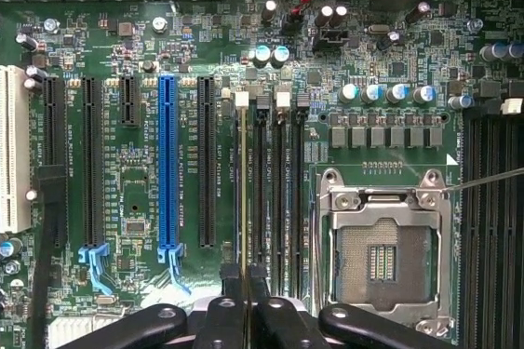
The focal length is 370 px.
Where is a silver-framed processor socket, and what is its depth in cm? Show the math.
Location: (384, 255)
Edges: (329, 253), (451, 253)
Size in the image = 451 - 329 = 122 px
Real size ≈ 6.7 cm
Depth = focal length * real size / size in the image = 370 * 6.7 / 122 = 20.3 cm
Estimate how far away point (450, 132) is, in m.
0.199
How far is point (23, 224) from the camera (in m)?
0.192
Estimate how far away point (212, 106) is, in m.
0.192
